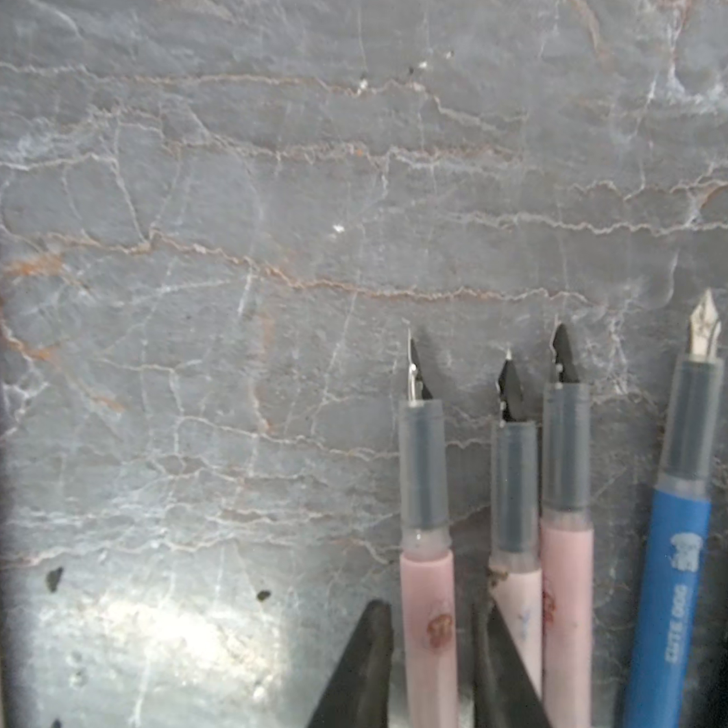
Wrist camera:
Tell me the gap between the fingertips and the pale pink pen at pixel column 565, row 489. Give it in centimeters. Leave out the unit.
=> 4.2
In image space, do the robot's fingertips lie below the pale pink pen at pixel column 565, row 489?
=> yes
